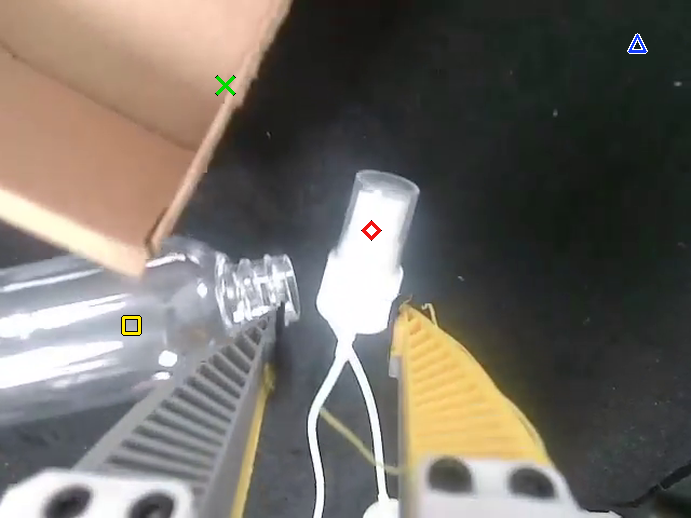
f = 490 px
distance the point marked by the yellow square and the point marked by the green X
I'd say 2.8 in.
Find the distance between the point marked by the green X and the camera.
Depth: 5.3 in.
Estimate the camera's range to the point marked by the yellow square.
I'd say 5.3 in.
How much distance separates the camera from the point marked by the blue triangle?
Close to 5.2 in.
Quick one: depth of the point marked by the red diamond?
It's 5.6 in away.
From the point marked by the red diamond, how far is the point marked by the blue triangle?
Somewhere around 3.4 in.
